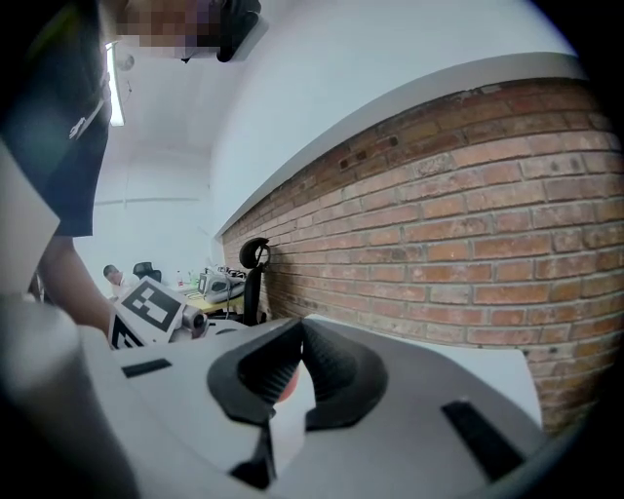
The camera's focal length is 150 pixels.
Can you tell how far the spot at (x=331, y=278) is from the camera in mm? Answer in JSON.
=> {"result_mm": 577}
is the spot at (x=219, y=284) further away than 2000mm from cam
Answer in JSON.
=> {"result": false}
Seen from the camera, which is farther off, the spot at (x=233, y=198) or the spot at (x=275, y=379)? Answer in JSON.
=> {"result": "spot at (x=233, y=198)"}
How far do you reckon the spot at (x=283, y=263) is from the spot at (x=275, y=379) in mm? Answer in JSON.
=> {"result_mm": 760}
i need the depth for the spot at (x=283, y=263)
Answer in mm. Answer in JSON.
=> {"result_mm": 821}
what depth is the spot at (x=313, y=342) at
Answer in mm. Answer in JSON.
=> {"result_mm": 92}
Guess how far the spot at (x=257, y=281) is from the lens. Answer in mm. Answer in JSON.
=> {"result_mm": 682}
